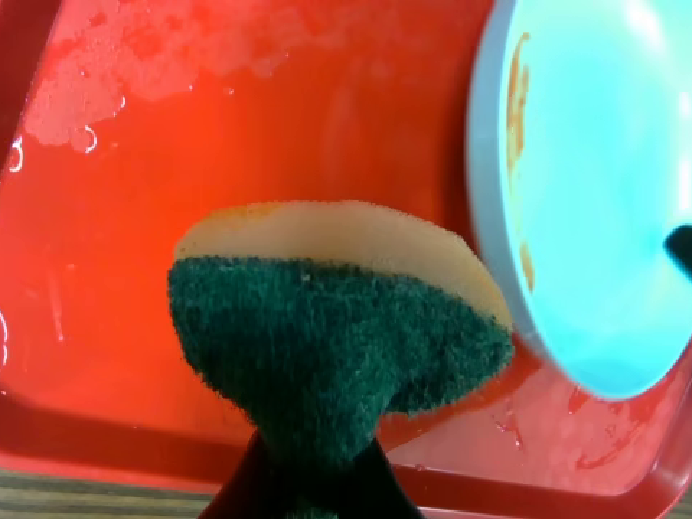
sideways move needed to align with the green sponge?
4 millimetres to the right
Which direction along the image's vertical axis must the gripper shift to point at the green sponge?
up
